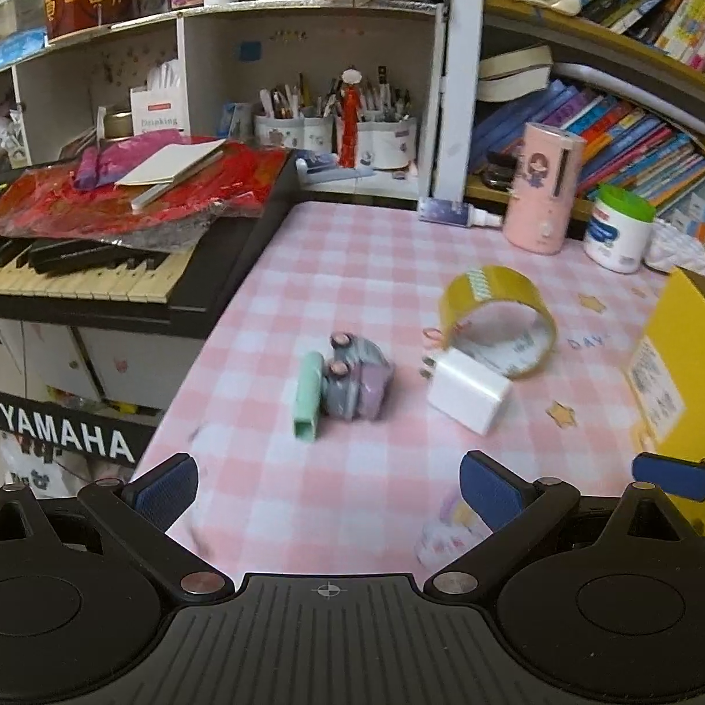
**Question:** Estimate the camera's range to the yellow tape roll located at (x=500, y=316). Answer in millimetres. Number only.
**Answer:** 399

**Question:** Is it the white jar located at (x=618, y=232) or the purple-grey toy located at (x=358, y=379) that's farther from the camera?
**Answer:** white jar

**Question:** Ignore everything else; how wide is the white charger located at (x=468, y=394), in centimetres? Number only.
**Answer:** 5.3

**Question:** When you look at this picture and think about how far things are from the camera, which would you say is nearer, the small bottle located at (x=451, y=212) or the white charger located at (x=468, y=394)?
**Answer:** white charger

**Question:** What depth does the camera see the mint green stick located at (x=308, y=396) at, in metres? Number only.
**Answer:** 0.281

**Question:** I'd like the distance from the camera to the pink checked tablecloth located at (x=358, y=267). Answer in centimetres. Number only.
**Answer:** 45.9

